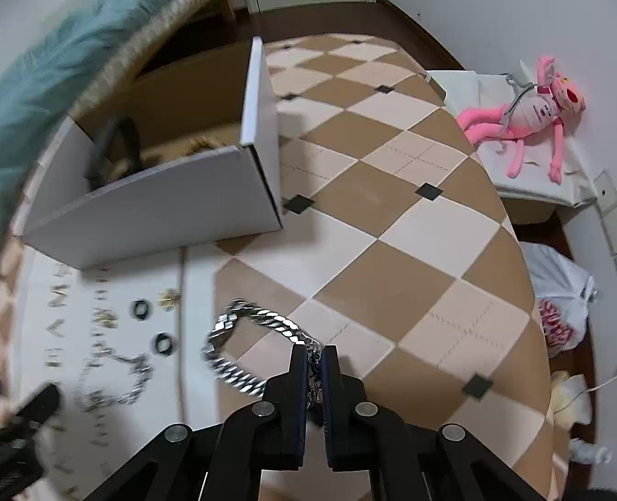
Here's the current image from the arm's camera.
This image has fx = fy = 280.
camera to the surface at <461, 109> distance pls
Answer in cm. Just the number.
54.0
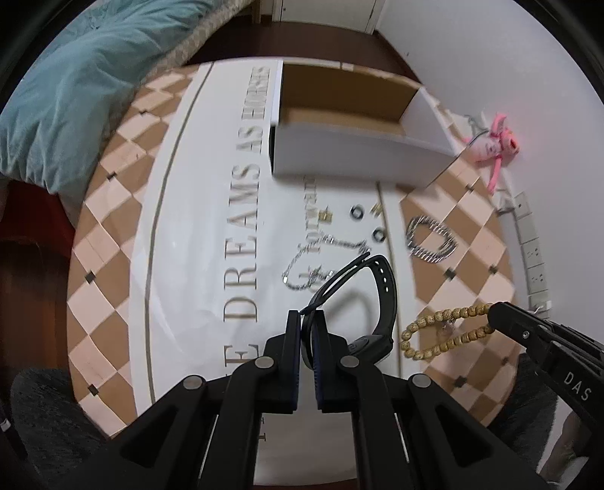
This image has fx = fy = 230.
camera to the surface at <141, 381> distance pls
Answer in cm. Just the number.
14.7
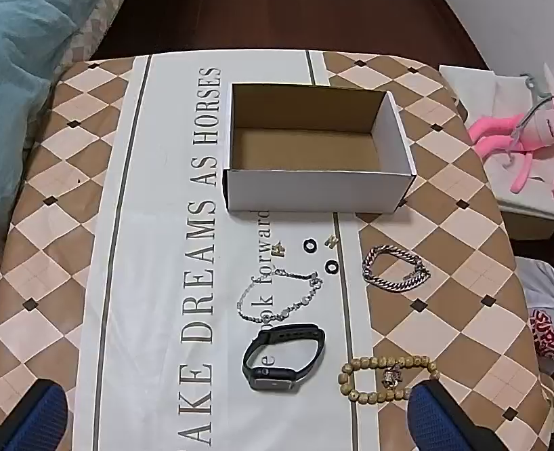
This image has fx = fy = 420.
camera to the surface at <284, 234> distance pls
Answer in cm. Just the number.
41.6
